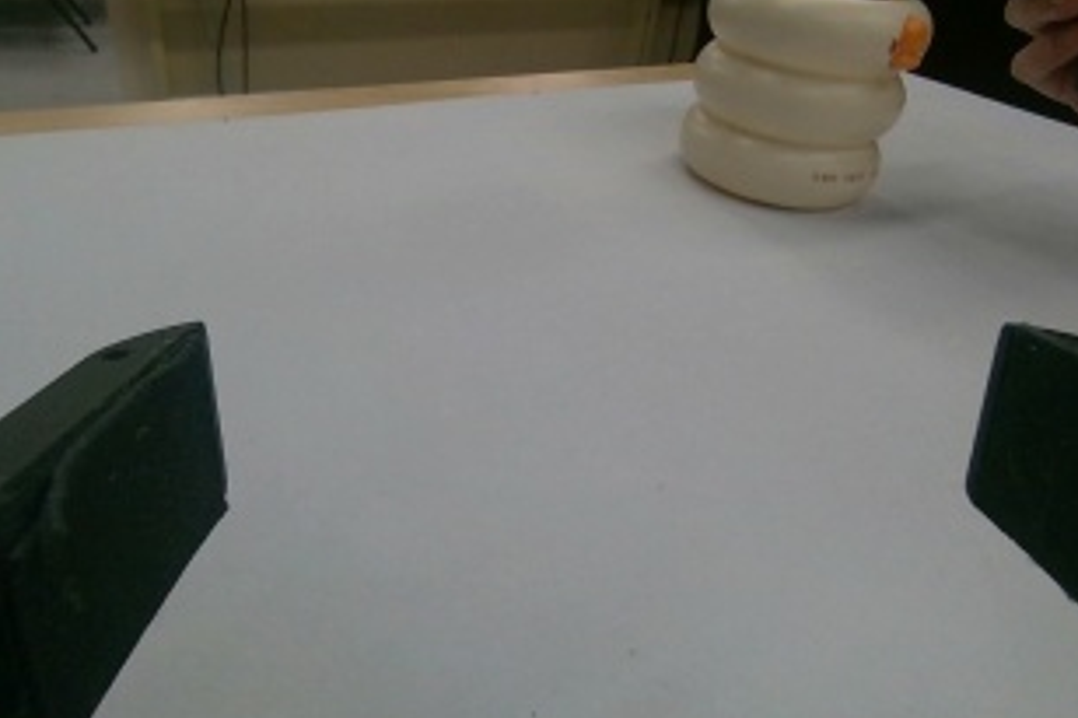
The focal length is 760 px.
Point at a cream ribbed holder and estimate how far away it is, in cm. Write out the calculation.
Position in the image: (799, 89)
Edge pixels: (699, 68), (901, 110)
Apparent size = √((901 - 699)² + (110 - 68)²) = 206 px
Physical size ≈ 9.6 cm
Distance from the camera = focal length × physical size / apparent size = 760 × 9.6 / 206 = 35.4 cm
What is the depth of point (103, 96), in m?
2.325
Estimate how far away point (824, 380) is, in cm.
26.0
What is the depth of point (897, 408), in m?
0.252
